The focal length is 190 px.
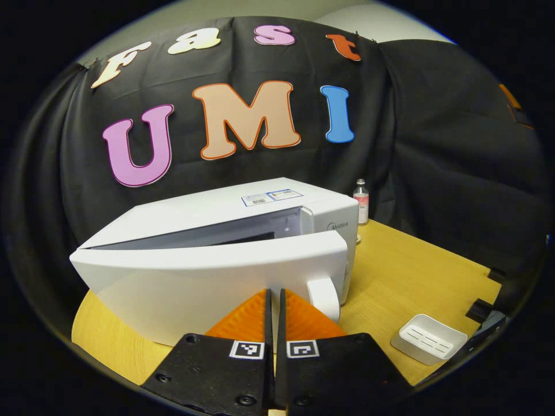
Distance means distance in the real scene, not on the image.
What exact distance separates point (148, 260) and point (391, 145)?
3.065 ft

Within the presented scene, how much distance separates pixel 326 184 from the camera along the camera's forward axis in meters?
0.67

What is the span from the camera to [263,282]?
0.13 m

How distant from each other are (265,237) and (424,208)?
949 mm

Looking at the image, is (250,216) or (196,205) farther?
(196,205)

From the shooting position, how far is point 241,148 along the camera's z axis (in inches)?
22.07

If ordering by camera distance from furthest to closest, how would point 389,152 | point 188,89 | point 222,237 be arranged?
point 389,152 → point 188,89 → point 222,237

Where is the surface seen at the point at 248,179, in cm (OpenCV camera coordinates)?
(-9.6, -10.7, 59.5)

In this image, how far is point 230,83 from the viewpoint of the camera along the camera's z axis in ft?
1.60

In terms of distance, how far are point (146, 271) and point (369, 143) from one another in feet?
2.71

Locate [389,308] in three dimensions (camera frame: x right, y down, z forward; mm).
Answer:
(214, 214, 252)

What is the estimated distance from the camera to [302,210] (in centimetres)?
20.7

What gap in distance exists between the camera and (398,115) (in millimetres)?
649

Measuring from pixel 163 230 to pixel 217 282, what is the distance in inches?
4.20

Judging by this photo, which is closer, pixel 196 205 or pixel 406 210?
pixel 196 205

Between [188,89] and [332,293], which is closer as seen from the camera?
[332,293]

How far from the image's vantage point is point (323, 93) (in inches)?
22.53

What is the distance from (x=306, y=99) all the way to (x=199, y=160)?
46.0cm

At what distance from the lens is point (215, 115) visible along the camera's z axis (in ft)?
1.65

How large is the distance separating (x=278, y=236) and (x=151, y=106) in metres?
0.65

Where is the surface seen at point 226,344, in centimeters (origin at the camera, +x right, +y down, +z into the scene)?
(-2.3, 7.0, 6.0)

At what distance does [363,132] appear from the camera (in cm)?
65.5

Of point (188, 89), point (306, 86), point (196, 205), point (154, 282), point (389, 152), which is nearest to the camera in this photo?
point (154, 282)
